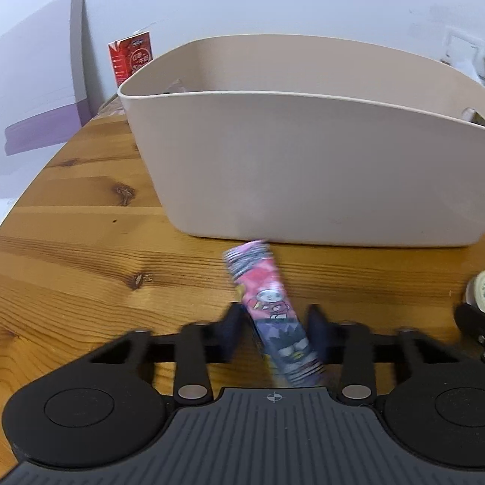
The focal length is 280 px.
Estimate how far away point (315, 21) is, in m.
0.407
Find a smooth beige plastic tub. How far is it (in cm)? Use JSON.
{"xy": [331, 164], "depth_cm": 13.3}
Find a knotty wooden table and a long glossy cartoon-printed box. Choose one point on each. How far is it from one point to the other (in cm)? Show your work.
Knotty wooden table: at (70, 238), depth ≈ 20.8 cm
Long glossy cartoon-printed box: at (273, 313), depth ≈ 13.7 cm
Gap across the image ≈ 19.6 cm
Depth gap = 20.8 - 13.7 = 7.1 cm
Total distance = sqrt(gap across the image^2 + depth gap^2) = sqrt(19.6^2 + 7.1^2) = 20.8 cm
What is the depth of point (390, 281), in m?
0.189
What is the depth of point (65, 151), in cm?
31.3
